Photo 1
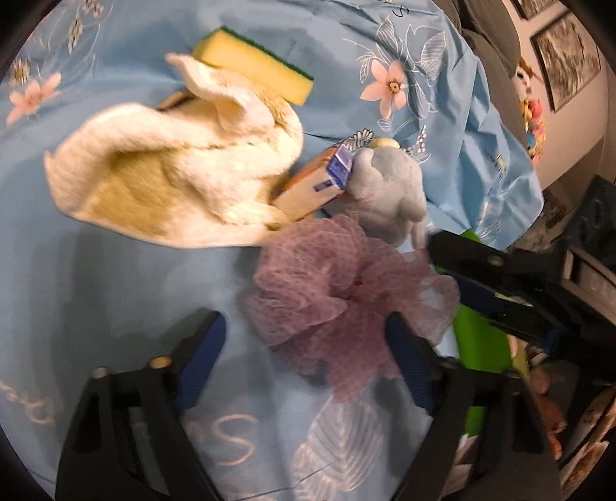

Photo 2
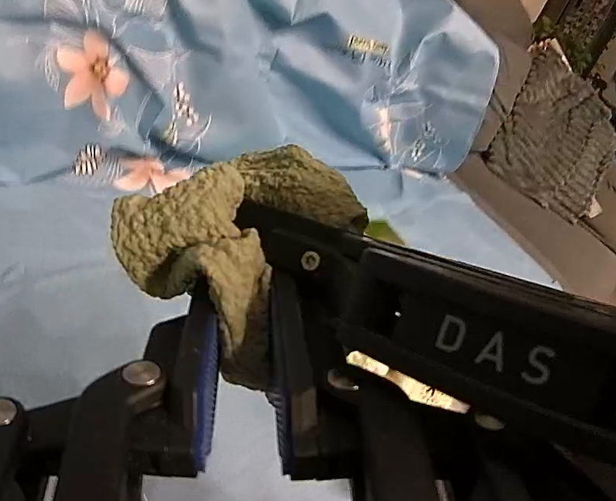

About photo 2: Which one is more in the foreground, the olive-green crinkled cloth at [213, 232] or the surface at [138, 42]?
olive-green crinkled cloth at [213, 232]
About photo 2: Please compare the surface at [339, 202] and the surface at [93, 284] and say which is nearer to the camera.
surface at [339, 202]
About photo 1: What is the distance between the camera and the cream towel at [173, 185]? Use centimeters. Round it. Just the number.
11
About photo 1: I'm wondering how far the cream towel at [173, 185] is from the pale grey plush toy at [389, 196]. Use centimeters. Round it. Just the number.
15
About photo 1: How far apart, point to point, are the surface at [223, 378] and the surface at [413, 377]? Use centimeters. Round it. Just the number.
9
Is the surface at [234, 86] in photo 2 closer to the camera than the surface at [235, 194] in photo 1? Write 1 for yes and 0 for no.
0
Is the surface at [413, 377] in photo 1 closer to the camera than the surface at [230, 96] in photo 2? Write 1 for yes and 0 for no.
1
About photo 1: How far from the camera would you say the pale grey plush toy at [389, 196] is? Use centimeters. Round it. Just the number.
18
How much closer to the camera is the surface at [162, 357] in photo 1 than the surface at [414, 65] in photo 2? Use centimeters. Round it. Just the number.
67
